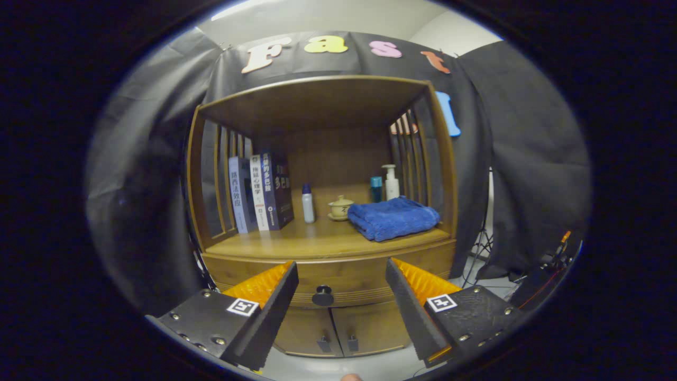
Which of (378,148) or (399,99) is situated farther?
(378,148)

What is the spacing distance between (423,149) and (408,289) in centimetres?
38.5

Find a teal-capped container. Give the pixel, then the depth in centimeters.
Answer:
[375,188], 55.0 centimeters

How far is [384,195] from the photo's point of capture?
0.603 m

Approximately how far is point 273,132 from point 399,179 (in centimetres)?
49.6

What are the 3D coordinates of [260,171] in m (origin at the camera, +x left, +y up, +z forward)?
(0.230, 0.085, 0.447)

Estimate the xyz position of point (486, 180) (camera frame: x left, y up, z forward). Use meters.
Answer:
(-0.816, 0.112, 0.716)

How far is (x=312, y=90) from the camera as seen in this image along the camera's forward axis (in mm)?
309

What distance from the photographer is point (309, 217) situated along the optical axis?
0.522 metres

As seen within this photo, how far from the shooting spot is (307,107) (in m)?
0.399

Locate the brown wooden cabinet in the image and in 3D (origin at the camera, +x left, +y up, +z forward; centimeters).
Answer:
(323, 211), at (6.7, -5.8, 62.7)

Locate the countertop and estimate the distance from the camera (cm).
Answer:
(317, 243), 34.3 cm

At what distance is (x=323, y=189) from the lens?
0.623m

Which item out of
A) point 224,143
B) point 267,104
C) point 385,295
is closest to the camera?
point 385,295

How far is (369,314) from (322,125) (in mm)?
652

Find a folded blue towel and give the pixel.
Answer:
(393, 217)

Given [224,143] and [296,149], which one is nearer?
[224,143]

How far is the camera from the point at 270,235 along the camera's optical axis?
0.409 meters

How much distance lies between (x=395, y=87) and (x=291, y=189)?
0.505 meters

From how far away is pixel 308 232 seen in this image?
16.70 inches

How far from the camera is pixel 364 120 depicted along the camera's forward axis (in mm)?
543

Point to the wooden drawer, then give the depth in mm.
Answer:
[339, 281], 277 mm
